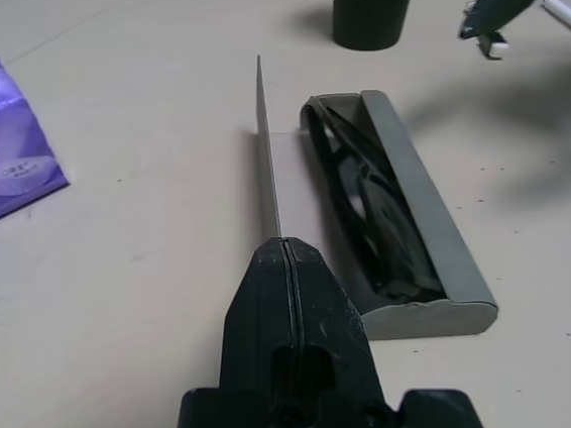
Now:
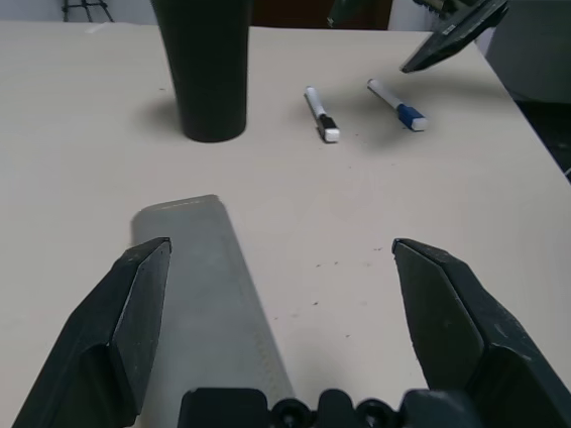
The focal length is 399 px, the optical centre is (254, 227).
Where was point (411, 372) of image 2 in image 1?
out of view
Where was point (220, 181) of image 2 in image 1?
[372, 85]
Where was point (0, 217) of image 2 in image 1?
[166, 97]
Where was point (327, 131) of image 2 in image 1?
[493, 46]
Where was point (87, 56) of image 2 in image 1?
out of view
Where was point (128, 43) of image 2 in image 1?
out of view
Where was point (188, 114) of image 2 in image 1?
[344, 17]
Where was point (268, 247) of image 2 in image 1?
[425, 148]
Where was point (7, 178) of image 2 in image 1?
[168, 66]
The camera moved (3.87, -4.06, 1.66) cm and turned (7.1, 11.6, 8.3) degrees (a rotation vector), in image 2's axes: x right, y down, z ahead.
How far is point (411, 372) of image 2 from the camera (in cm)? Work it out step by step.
Same point in image 1: out of view, so can't triangulate
Estimated depth: about 17.8 cm
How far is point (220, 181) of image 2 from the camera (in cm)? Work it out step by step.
Same point in image 1: (372, 85)
Lens distortion: small
Corrected for the turn = (372, 85) rotated by (-7.1, -11.6, -8.3) degrees = (269, 134)
Parallax in x = 269 - 220 = 49 px
Pixels from centre = 269 - 254 = 15 px
Depth = (focal length * move right - pixels from centre * move ahead) / parallax = (399 * 3.87 - 15 * 1.66) / 49 = (1544.13 - 24.9) / 49 = 1519.23 / 49 = 31.0 cm
